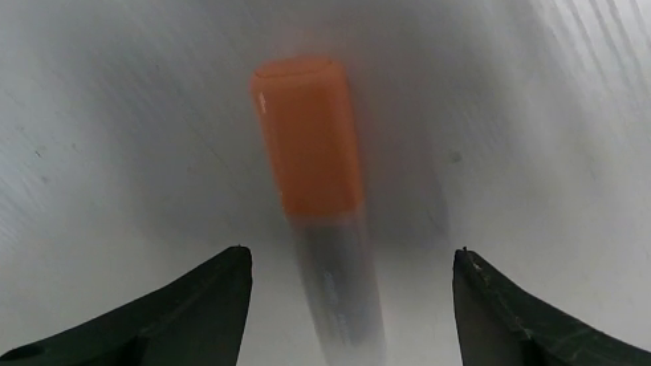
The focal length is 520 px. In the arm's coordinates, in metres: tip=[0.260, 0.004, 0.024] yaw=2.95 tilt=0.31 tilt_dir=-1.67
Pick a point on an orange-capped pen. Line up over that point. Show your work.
Orange-capped pen: at (312, 150)
Spot straight below the gripper: (350, 247)
Error right in the image ≈ -0.009 m
Error up in the image ≈ 0.035 m
Image right, in the arm's axes = (cos(yaw), sin(yaw)) = (cos(2.95), sin(2.95)) = (-0.982, 0.190)
Image up, in the arm's axes = (-sin(yaw), cos(yaw)) = (-0.190, -0.982)
Move = error right × image right + error up × image up = -0.009 × (-0.982, 0.190) + 0.035 × (-0.190, -0.982) = (0.002, -0.036) m
Goal = tip + move = (0.260, 0.004) + (0.002, -0.036) = (0.262, -0.032) m
Length of the move = √(0.002² + (-0.036)²) = 0.036 m
Already lined up (within 0.02 m)? 0.036 ≥ 0.02, so no
